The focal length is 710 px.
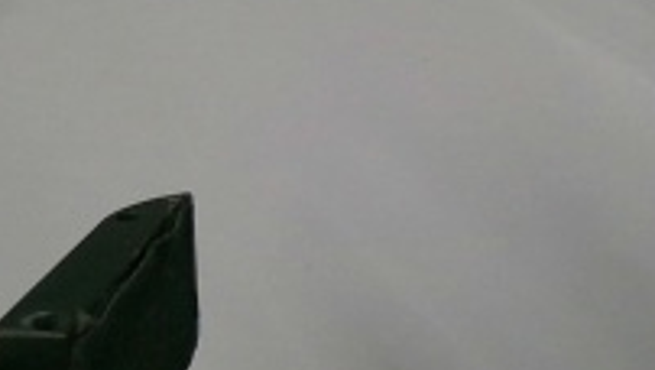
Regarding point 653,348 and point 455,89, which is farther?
point 455,89

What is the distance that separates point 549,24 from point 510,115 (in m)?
0.044

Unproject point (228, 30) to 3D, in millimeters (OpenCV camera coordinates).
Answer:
(-37, -58, 269)

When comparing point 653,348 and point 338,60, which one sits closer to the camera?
point 653,348

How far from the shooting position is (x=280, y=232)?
0.204 meters

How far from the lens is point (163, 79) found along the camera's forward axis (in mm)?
259

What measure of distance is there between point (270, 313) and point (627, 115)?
0.118 m

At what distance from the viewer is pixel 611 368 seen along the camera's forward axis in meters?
0.159

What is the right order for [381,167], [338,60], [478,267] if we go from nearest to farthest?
[478,267] < [381,167] < [338,60]

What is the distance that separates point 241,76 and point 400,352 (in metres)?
0.121

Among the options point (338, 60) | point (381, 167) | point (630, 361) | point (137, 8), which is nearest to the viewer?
point (630, 361)

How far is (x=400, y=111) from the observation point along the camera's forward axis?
0.224 metres

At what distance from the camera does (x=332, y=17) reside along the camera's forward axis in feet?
0.855

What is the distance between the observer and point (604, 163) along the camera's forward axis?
0.638 feet

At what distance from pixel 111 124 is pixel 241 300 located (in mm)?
93

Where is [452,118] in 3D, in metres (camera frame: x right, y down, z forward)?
(0.039, -0.021, 0.217)

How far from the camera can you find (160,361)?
8.4cm

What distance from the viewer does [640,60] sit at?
217 mm

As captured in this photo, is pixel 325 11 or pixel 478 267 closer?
pixel 478 267

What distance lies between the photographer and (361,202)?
0.204 m

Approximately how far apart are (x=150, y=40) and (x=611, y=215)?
0.598ft

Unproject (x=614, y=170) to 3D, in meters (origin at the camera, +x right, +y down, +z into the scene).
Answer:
(0.080, -0.004, 0.192)

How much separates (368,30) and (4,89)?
141 millimetres
